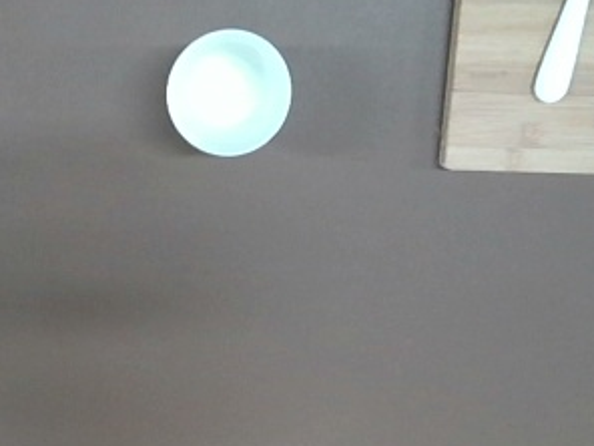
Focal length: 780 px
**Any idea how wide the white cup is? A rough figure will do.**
Around 76 millimeters.

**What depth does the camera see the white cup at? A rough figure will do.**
Around 499 millimeters.

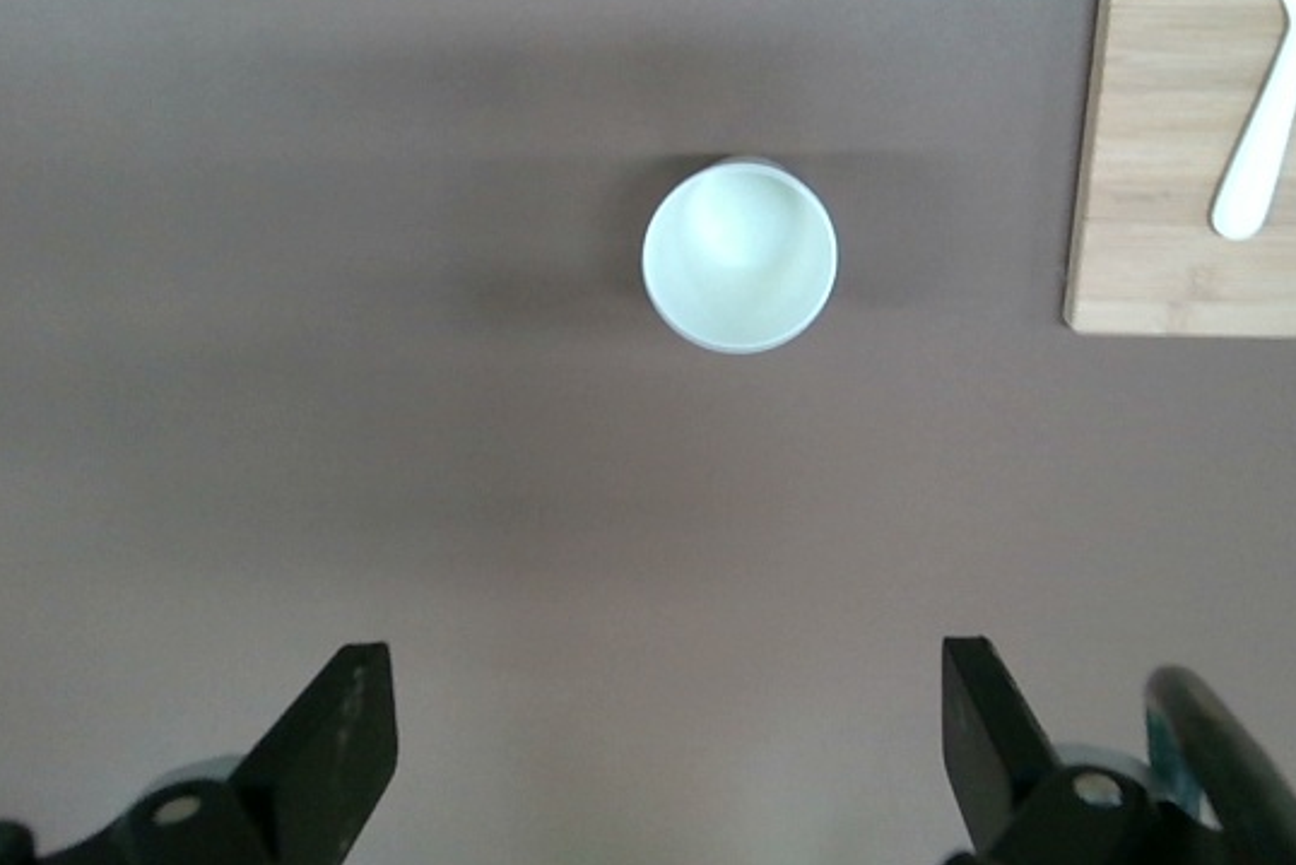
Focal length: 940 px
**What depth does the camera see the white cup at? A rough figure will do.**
Around 392 millimeters.

